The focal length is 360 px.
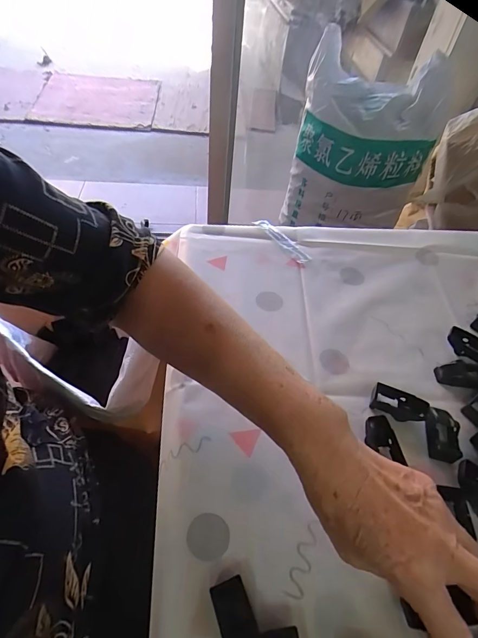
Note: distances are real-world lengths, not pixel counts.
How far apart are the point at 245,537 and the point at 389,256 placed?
1.290 feet

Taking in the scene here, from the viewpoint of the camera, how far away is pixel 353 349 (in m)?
0.389

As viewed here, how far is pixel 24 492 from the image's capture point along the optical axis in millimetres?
259

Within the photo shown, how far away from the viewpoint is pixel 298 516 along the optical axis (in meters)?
0.283

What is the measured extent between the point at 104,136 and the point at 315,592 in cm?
214.2

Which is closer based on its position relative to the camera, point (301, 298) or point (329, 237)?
point (301, 298)

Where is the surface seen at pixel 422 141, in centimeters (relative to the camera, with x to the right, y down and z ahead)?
(42.6, -40.9, 82.8)

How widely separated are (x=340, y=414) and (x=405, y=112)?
34.23 inches

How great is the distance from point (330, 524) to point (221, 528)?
87 mm

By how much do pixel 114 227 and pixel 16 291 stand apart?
0.261 ft

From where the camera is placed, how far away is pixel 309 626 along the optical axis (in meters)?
0.244

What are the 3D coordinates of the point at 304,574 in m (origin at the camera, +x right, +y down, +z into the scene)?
(0.048, 0.187, 0.262)

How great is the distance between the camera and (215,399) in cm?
34.1

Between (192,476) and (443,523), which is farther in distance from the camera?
(192,476)

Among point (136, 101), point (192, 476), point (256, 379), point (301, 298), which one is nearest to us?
point (256, 379)

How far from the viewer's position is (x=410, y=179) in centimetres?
91.7

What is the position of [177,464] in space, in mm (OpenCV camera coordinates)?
(-53, 124, 306)

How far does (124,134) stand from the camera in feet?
6.413

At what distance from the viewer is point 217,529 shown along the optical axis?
27.3 cm

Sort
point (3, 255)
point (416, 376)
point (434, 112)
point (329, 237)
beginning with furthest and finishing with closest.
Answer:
1. point (434, 112)
2. point (329, 237)
3. point (416, 376)
4. point (3, 255)

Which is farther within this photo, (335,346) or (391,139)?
(391,139)

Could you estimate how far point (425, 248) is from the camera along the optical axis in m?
0.505
